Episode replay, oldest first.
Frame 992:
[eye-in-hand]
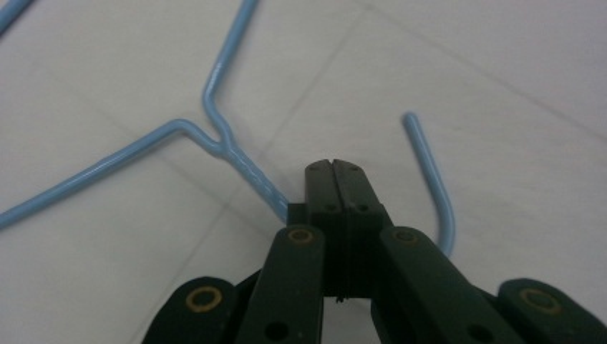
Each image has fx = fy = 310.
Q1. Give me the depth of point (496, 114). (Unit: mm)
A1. 108

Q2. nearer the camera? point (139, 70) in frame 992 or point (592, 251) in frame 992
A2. point (592, 251) in frame 992

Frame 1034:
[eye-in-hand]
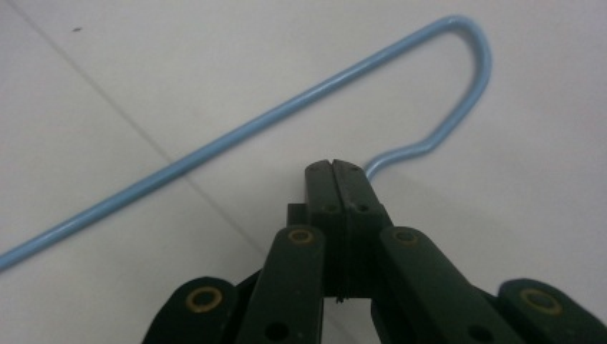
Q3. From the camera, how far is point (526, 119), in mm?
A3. 113

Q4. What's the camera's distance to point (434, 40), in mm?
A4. 122

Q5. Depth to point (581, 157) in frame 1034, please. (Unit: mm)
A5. 110

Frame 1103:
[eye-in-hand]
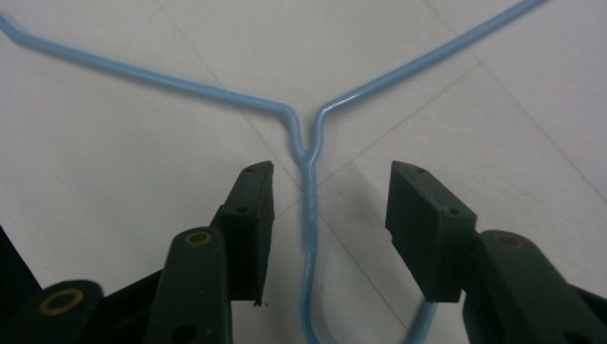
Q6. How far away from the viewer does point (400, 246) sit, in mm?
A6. 90

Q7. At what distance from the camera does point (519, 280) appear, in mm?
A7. 56

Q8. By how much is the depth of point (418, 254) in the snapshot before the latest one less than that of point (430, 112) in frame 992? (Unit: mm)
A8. 47

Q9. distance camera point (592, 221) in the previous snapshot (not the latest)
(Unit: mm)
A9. 105

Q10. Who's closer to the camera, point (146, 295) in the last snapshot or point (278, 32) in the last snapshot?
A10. point (146, 295) in the last snapshot

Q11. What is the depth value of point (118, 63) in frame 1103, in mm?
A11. 135

